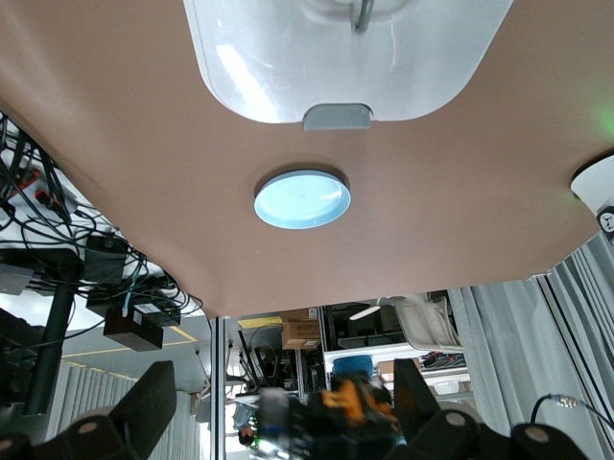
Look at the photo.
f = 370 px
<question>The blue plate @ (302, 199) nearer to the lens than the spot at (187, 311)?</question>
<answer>Yes.</answer>
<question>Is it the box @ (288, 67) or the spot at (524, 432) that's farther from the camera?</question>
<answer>box @ (288, 67)</answer>
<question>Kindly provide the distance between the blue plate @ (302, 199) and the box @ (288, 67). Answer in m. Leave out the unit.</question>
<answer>0.43</answer>
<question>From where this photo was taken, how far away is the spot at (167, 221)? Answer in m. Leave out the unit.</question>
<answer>0.74</answer>
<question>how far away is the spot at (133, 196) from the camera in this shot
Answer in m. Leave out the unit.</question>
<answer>0.66</answer>
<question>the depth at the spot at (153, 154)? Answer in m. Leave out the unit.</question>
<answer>0.57</answer>
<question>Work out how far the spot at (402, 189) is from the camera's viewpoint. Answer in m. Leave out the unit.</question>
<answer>0.74</answer>
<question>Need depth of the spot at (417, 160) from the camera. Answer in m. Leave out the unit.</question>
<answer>0.66</answer>
